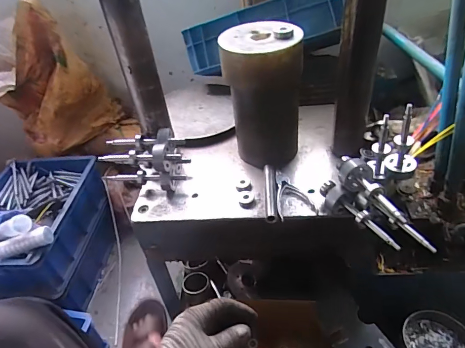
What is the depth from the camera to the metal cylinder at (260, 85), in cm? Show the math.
Edge pixels: (260, 21), (260, 168)
Physical span across the view ≈ 29.1 cm
Span in pixels = 168 − 21 = 147 px
Focal length ≈ 350 px
Distance = focal length × physical span / span in pixels = 350 × 29.1 / 147 = 69.3 cm
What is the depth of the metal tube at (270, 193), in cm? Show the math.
Edge pixels: (270, 165), (272, 222)
Physical span across the view ≈ 10.8 cm
Span in pixels = √((272 − 270)² + (222 − 165)²) = 57 px
Distance = focal length × physical span / span in pixels = 350 × 10.8 / 57 = 66.3 cm
